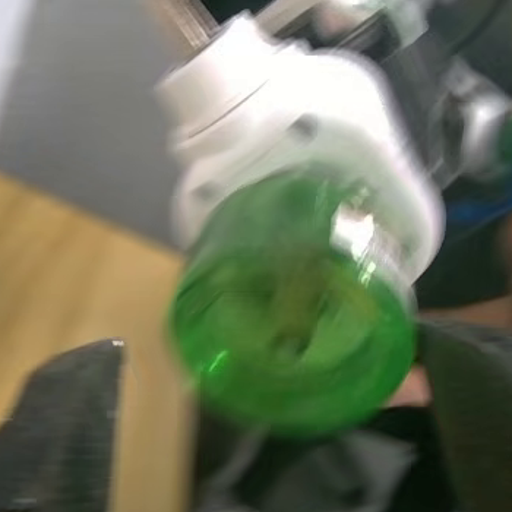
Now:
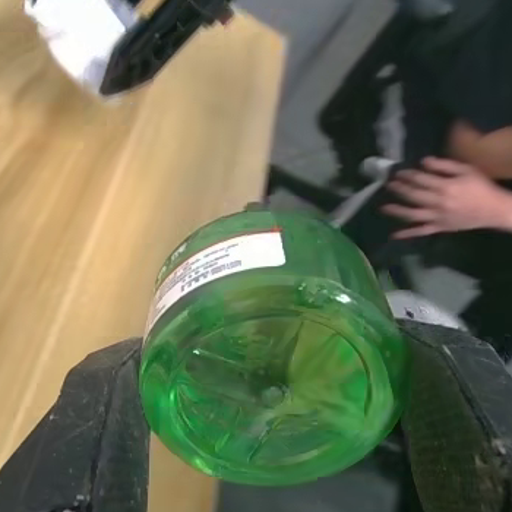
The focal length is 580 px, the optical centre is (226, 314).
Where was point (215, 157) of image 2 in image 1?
[154, 390]
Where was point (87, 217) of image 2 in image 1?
hidden
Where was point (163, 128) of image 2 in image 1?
hidden
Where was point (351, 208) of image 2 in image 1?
hidden
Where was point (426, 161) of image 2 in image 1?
hidden
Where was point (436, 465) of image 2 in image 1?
on the gripper
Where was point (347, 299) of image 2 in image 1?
moved
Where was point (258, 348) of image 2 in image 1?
moved
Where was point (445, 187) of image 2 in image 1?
hidden
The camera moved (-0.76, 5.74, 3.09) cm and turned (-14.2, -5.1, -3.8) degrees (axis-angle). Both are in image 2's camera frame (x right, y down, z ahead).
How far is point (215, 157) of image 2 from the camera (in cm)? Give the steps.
Match in image 1: (154, 390)
Lens distortion: small
With the camera's turn undone = (154, 390) rotated by (14.2, 5.1, 3.8) degrees = (206, 242)
Parallax in y = 242 − 157 = 85 px
Pixels from centre = 242 − 314 = -72 px
Depth = (focal length × move down − pixels from centre × move ahead) / parallax = (580 × 5.74 − (-72) × 3.09) / 85 = (3329.2 − (-222.48)) / 85 = 3551.68 / 85 = 41.8 cm
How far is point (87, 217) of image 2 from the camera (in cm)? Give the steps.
Match in image 1: hidden, so can't triangulate
Estimated depth ≈ 32.4 cm
